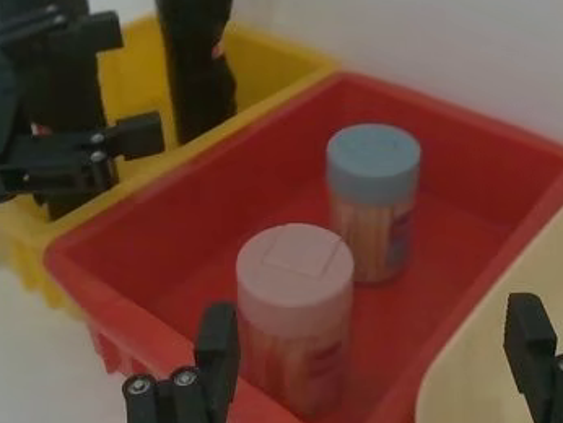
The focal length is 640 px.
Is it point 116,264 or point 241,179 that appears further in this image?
point 241,179

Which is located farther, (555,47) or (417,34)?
(417,34)

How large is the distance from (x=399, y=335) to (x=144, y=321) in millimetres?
140

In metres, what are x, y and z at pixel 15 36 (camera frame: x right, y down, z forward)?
(-0.123, -0.082, 0.305)

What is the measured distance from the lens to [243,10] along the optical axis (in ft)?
1.621

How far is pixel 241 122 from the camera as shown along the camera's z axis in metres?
0.383

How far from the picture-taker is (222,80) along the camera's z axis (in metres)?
0.446

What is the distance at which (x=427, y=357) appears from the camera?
0.244 meters

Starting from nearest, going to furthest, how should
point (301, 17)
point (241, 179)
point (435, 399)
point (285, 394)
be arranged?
point (435, 399) → point (285, 394) → point (241, 179) → point (301, 17)

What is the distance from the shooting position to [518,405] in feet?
0.991

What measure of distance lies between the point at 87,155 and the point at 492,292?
172 millimetres

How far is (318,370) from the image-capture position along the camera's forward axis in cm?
28.0

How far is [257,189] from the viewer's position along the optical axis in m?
0.394

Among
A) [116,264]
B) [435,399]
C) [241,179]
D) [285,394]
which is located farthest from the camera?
[241,179]

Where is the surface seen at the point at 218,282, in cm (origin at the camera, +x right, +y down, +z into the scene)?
(-3.5, 4.0, 37.2)

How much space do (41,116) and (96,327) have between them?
0.135 m

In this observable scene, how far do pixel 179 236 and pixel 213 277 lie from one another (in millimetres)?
34

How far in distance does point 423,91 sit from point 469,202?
3.22 inches

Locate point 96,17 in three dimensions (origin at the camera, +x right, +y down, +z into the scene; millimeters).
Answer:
(-92, -98, 326)

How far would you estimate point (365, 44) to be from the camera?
438 mm

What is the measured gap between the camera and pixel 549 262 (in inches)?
11.98

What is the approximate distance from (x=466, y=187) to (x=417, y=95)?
0.067 metres

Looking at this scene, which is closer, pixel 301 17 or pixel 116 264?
pixel 116 264
